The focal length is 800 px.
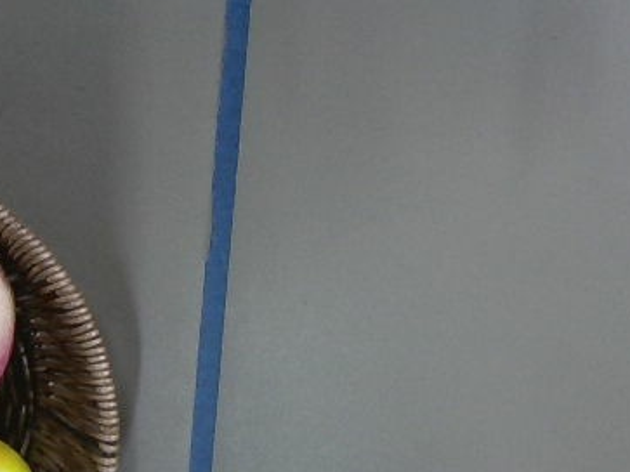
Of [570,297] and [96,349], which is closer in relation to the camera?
[96,349]

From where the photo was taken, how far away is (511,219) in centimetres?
35.1

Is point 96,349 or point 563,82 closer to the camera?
point 96,349

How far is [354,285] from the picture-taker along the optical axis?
0.354 m

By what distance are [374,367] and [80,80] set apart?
0.175 metres

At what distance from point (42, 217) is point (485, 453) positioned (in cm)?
22.2

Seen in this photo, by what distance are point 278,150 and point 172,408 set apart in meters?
0.123

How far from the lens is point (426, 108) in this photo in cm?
34.4

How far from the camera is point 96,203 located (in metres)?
0.348

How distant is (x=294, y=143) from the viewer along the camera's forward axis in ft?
1.133

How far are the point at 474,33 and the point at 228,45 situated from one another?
10.5cm

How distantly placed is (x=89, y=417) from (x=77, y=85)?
0.135 meters

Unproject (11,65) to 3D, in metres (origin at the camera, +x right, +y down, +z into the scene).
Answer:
(-0.124, -0.070, 0.340)

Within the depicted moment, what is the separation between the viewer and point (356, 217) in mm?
350

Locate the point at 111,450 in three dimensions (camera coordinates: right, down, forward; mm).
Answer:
(-78, 83, 317)

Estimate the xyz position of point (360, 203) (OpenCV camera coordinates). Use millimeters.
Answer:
(20, -14, 349)

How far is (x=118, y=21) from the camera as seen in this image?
33.8cm

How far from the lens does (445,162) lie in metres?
0.347

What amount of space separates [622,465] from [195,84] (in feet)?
0.856

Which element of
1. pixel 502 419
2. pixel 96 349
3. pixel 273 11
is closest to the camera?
pixel 96 349

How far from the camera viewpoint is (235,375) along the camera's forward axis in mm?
359

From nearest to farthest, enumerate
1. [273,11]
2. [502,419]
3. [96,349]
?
[96,349]
[273,11]
[502,419]
